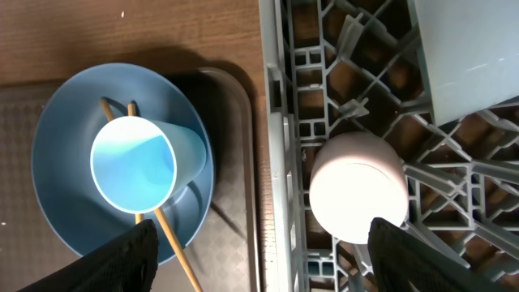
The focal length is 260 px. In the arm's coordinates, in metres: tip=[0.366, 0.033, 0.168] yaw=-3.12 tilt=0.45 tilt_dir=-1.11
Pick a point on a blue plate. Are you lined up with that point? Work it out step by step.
Blue plate: at (87, 222)
Spot straight below the gripper: (280, 196)
Offset right in the picture ≈ -0.221 m
Offset up in the picture ≈ -0.058 m
Picture right, in the arm's axes = (cos(yaw), sin(yaw)) = (cos(-3.12), sin(-3.12)) = (-1.000, -0.022)
Picture up, in the arm's axes = (-sin(yaw), cos(yaw)) = (0.022, -1.000)
Move = offset right * picture right + offset up * picture up = -0.221 * (-1.000, -0.022) + (-0.058) * (0.022, -1.000) = (0.220, 0.063) m
New position = tip + move = (0.366, 0.033) + (0.220, 0.063) = (0.586, 0.096) m
Distance to move = sqrt(0.220^2 + 0.063^2) = 0.229 m
Lined up (within 0.02 m)? 0.229 >= 0.02, so no
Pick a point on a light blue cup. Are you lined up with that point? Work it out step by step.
Light blue cup: at (148, 155)
Spot straight below the gripper: (280, 196)
Offset right in the picture ≈ -0.149 m
Offset up in the picture ≈ 0.018 m
Picture right, in the arm's axes = (cos(yaw), sin(yaw)) = (cos(-3.12), sin(-3.12)) = (-1.000, -0.022)
Picture up, in the arm's axes = (-sin(yaw), cos(yaw)) = (0.022, -1.000)
Move = offset right * picture right + offset up * picture up = -0.149 * (-1.000, -0.022) + 0.018 * (0.022, -1.000) = (0.149, -0.015) m
New position = tip + move = (0.366, 0.033) + (0.149, -0.015) = (0.515, 0.018) m
Distance to move = sqrt(0.149^2 + (-0.015)^2) = 0.150 m
Lined up (within 0.02 m)? 0.150 >= 0.02, so no
